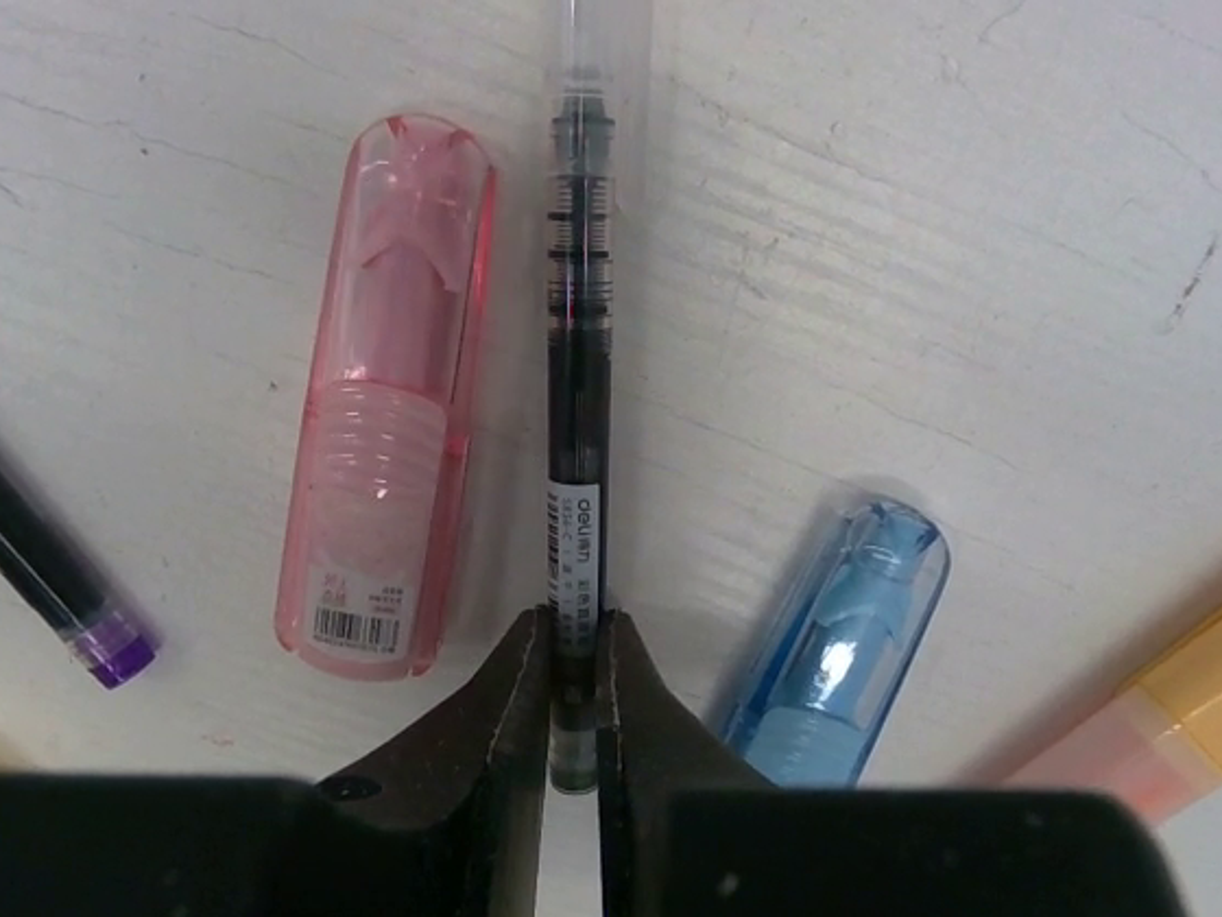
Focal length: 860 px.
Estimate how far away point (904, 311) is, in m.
0.135
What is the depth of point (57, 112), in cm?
12.0
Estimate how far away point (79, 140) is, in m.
0.121
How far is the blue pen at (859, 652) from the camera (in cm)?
14.3
